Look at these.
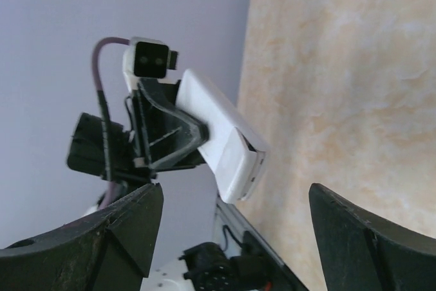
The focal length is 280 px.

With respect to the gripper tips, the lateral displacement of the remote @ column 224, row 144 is 9 millimeters left.
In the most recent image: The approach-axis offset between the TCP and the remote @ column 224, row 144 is 62 millimeters.
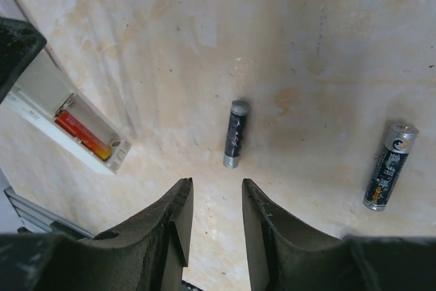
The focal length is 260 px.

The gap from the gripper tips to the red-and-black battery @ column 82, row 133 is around 92 millimeters.
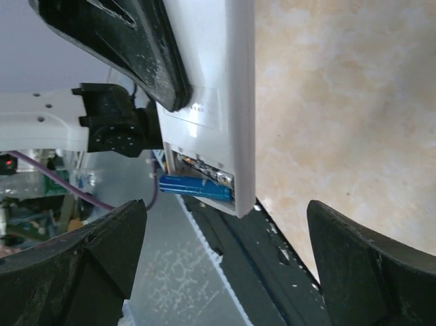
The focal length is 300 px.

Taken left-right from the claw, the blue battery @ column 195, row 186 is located 15 millimeters left.
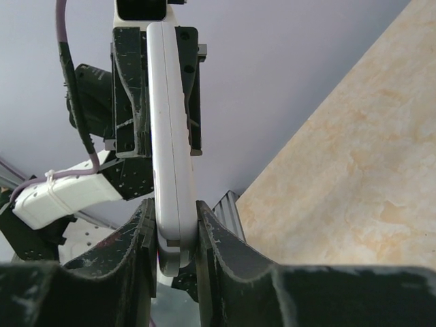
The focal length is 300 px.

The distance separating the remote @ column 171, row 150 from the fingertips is 35 millimeters.
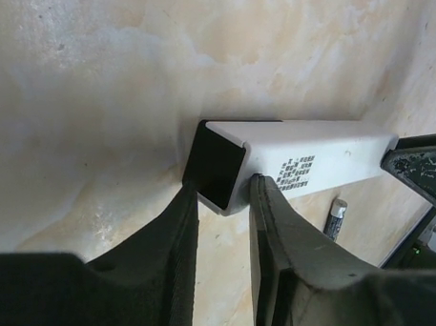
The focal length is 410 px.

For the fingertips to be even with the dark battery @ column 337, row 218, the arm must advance 59 millimeters.
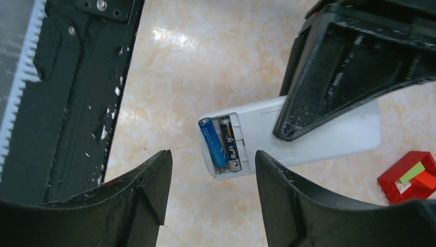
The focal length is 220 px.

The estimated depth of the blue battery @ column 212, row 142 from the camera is 168 millimeters.
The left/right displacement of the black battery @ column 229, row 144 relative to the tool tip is 12 millimeters right.
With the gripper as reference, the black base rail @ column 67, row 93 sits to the left.
